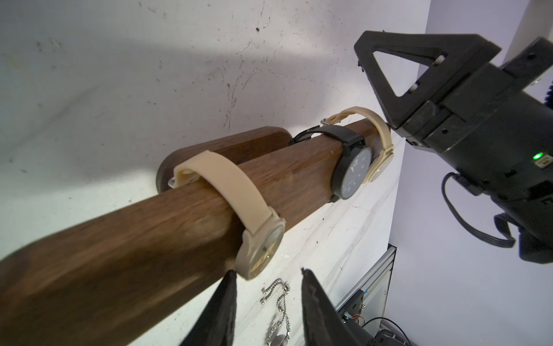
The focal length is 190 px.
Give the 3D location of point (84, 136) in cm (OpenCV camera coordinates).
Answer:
(-11.0, -1.9, 11.3)

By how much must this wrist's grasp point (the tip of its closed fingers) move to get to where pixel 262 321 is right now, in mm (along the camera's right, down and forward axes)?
(-12, 133, 158)

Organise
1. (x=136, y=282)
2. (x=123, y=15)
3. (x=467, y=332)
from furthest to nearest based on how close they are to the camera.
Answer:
(x=467, y=332)
(x=123, y=15)
(x=136, y=282)

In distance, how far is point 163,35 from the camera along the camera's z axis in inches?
5.02

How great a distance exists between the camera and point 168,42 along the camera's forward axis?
5.12 inches

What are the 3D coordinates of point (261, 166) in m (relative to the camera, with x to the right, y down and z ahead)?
(-0.006, -0.002, 0.101)

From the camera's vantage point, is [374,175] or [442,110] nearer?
[442,110]

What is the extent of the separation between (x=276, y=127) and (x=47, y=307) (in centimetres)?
17.9

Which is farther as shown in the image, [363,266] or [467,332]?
[467,332]

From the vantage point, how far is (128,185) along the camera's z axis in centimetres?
13.1

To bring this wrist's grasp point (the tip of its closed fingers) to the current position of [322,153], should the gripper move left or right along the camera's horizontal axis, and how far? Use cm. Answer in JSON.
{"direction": "right", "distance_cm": 3.1}

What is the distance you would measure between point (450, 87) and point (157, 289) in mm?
195

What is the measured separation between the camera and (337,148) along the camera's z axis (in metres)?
0.129

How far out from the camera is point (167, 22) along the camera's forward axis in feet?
0.418

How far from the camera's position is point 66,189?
4.44 inches

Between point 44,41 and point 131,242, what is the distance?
113 millimetres

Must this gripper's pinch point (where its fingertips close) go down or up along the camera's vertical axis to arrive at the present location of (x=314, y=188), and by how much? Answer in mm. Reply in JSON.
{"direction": "up", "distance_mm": 40}

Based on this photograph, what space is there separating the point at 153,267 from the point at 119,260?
0.011 m

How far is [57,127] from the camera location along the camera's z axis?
10.6 centimetres

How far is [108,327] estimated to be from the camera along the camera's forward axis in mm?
64

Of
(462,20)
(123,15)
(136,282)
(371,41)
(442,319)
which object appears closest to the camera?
(136,282)

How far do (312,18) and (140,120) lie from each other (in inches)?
7.65

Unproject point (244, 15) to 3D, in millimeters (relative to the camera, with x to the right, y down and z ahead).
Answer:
(-22, -120, 159)

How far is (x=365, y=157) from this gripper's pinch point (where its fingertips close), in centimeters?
9.9

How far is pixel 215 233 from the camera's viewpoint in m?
0.082

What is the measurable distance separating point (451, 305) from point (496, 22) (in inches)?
24.89

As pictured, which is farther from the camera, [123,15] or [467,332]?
[467,332]
